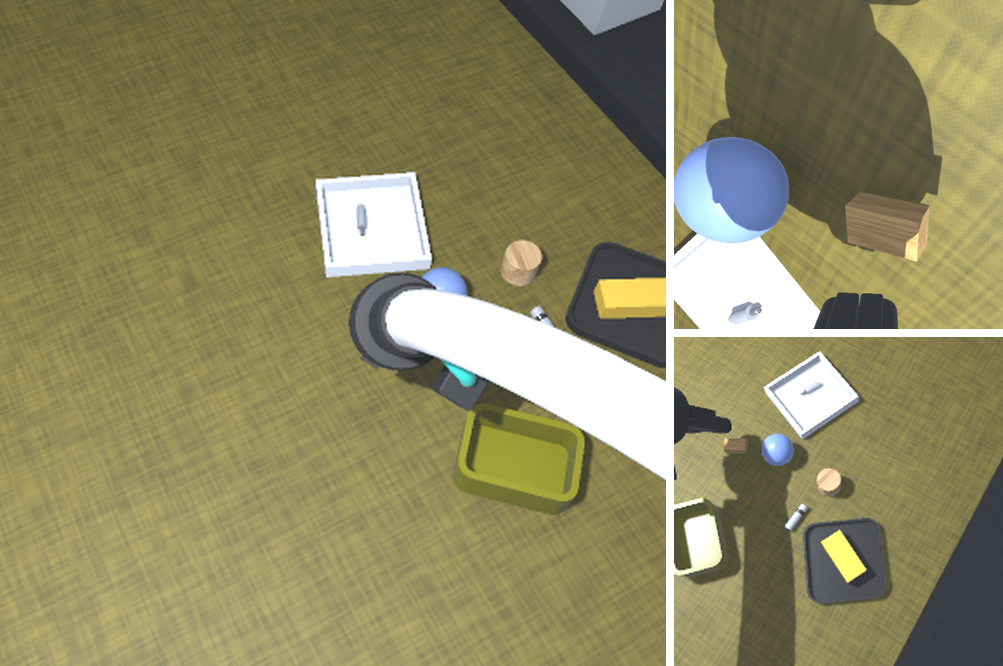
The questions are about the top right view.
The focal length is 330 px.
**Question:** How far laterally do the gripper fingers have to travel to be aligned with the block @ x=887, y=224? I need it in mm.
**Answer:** 11 mm to the right or so.

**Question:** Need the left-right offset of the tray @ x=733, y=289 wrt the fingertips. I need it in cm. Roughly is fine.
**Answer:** It comes to 12 cm to the left.

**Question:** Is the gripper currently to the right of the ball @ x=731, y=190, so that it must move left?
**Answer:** yes

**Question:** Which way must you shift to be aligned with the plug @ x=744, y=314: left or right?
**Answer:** That's left.

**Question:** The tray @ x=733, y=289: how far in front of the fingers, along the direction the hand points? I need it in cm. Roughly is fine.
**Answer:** I'd say 13 cm.

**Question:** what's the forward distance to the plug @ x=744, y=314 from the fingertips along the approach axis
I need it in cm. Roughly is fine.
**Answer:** The plug @ x=744, y=314 is 12 cm ahead.

